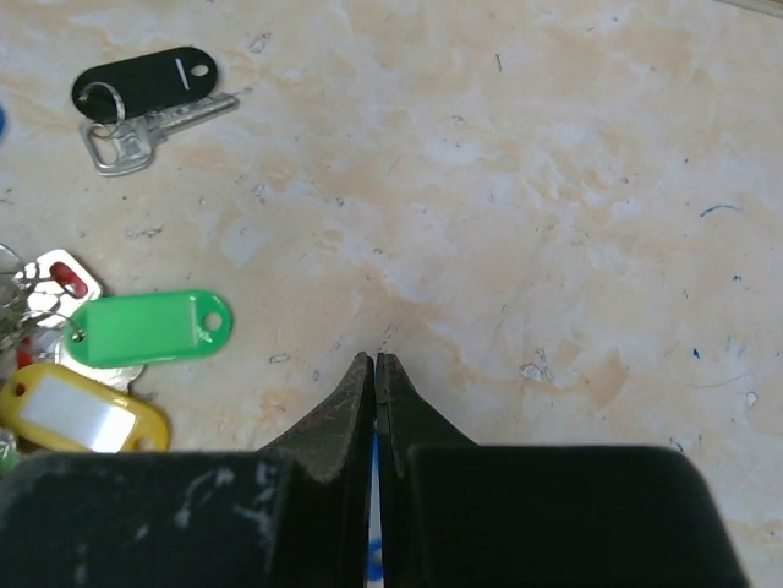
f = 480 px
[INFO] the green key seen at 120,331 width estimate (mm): 22
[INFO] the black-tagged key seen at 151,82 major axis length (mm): 49
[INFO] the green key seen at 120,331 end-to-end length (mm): 50
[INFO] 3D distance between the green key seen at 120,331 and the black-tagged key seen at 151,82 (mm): 86
